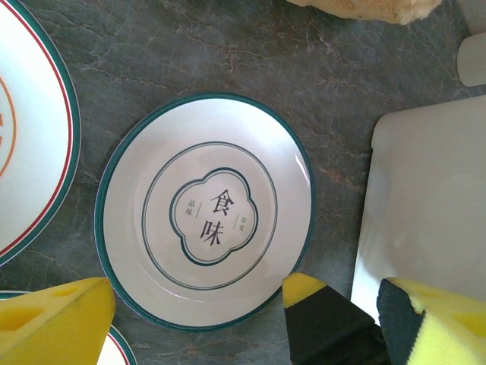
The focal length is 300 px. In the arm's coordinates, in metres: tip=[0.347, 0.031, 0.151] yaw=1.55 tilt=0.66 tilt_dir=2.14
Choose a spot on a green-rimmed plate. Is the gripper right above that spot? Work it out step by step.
Green-rimmed plate: at (117, 353)
Going straight down, the gripper lands at: (140, 219)
Offset right in the image ~ -0.021 m
Offset up in the image ~ -0.085 m
Image right, in the arm's axes = (cos(yaw), sin(yaw)) = (cos(1.55), sin(1.55)) = (0.021, 1.000)
Image up, in the arm's axes = (-sin(yaw), cos(yaw)) = (-1.000, 0.021)
Move = offset right * image right + offset up * image up = -0.021 * (0.021, 1.000) + (-0.085) * (-1.000, 0.021) = (0.085, -0.023) m
New position = tip + move = (0.347, 0.031) + (0.085, -0.023) = (0.432, 0.008) m
Length of the move = sqrt(0.085**2 + (-0.023)**2) = 0.088 m
Lined up (within 0.02 m)? 0.088 >= 0.02, so no
